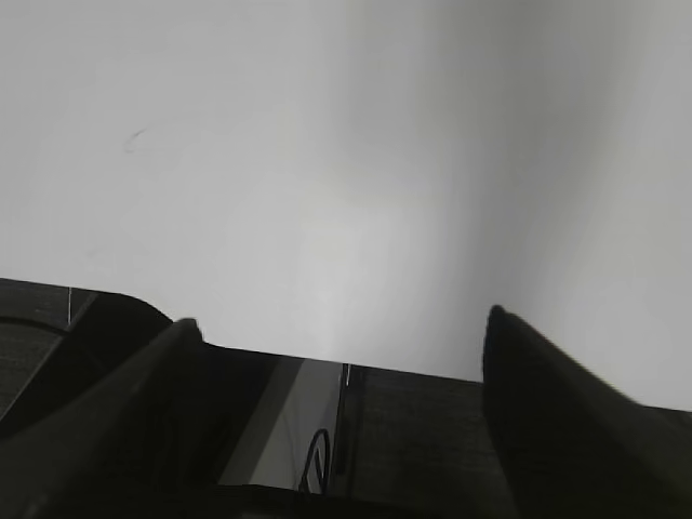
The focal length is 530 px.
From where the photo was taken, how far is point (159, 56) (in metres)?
0.29

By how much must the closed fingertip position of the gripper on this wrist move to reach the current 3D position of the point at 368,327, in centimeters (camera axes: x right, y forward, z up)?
(1.3, 18.9, -2.5)

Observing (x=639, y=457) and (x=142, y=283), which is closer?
(x=639, y=457)

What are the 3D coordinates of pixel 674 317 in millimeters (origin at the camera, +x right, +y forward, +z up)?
(178, 293, -42)

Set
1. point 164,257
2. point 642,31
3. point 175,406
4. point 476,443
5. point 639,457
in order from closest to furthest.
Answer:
point 639,457, point 175,406, point 642,31, point 164,257, point 476,443

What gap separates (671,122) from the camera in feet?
0.90

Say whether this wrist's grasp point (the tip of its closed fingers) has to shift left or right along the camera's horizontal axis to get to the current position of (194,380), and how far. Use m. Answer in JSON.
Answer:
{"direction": "left", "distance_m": 0.031}

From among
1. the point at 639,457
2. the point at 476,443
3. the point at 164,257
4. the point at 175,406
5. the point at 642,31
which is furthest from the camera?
the point at 476,443

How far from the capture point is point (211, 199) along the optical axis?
0.30m

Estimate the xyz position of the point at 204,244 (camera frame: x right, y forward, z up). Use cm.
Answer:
(-8.4, 31.0, -0.3)

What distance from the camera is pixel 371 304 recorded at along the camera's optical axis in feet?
1.01

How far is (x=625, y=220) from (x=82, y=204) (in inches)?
11.99

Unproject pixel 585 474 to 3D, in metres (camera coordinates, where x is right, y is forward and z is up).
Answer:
(0.033, 0.076, -0.033)

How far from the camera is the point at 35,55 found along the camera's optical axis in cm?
29.8

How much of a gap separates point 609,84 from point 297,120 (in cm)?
16.3

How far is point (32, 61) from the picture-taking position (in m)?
0.30

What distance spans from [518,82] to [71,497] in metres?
0.27

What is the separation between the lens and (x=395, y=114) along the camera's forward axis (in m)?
0.29

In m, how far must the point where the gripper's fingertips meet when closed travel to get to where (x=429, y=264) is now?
0.18

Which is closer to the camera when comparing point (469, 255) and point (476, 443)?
point (469, 255)

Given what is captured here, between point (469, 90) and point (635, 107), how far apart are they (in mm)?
84

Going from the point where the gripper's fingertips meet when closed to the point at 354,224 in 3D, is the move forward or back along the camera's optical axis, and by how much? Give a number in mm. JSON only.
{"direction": "forward", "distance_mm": 179}

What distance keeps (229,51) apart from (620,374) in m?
0.28

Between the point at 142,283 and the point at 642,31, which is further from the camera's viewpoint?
the point at 142,283

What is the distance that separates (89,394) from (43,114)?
271mm

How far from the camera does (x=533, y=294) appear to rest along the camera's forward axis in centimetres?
29.8

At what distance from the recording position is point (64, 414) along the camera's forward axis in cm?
8.1
